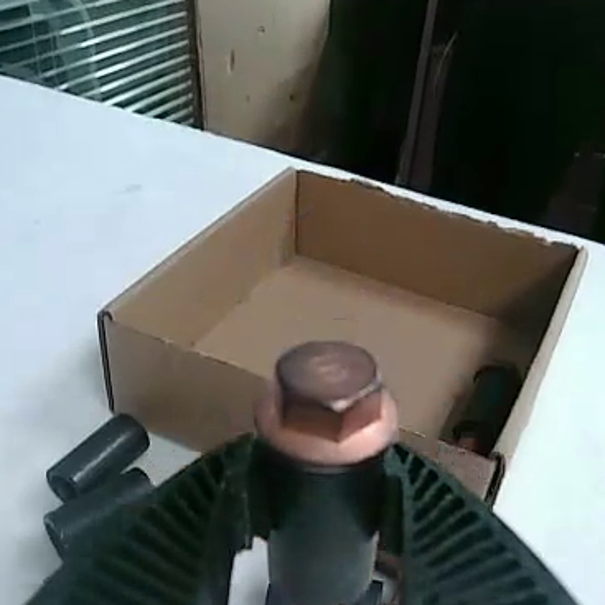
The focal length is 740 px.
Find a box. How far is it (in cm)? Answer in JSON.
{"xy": [160, 363], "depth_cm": 26.6}
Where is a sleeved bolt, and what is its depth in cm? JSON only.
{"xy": [327, 393], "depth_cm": 11.1}
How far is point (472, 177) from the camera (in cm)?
96.7
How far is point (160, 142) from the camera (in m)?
0.54
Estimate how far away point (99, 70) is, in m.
0.98
